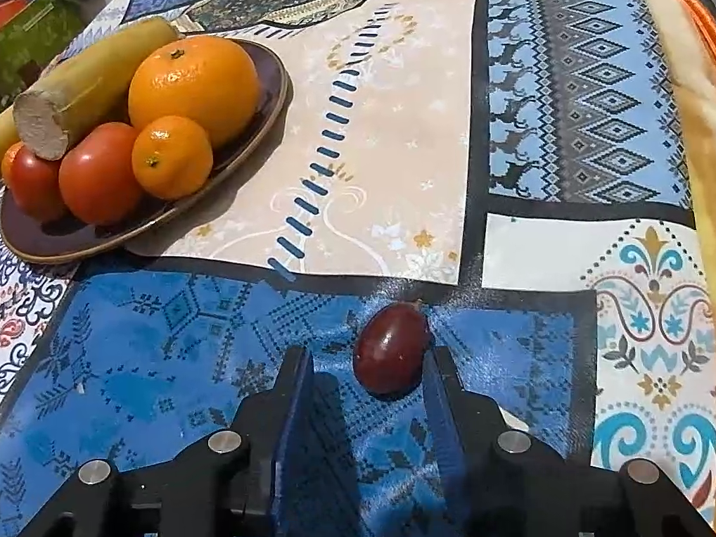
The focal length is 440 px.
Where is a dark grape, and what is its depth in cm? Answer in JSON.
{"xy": [394, 340], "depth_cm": 12.0}
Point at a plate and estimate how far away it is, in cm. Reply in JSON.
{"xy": [61, 241], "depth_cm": 18.4}
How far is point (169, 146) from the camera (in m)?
0.156
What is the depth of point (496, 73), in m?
0.168
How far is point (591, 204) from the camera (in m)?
0.137
